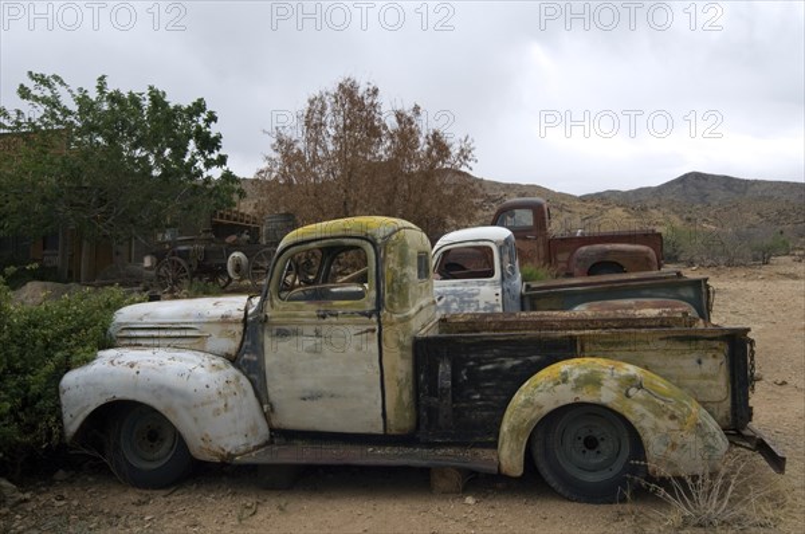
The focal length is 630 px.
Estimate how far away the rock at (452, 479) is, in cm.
381.6
